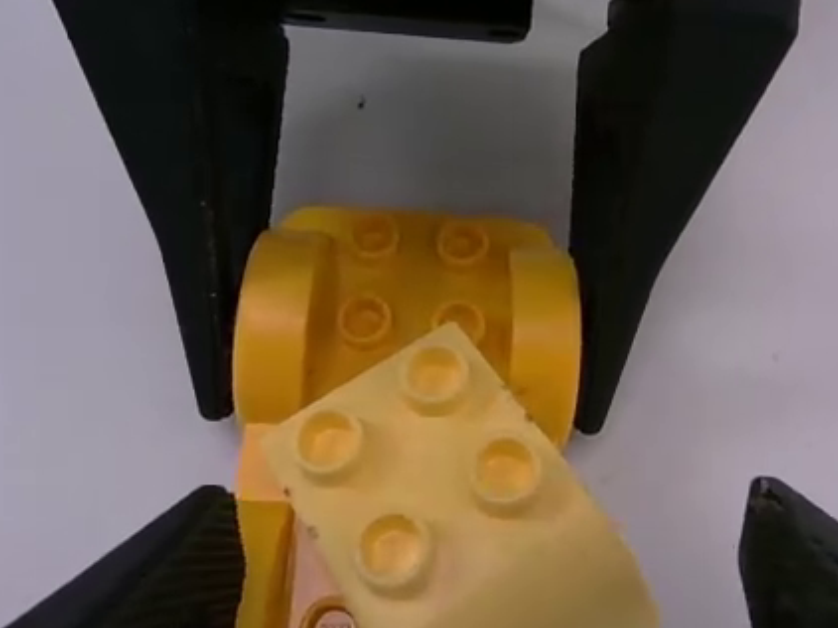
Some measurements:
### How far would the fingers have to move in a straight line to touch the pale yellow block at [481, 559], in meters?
0.004 m

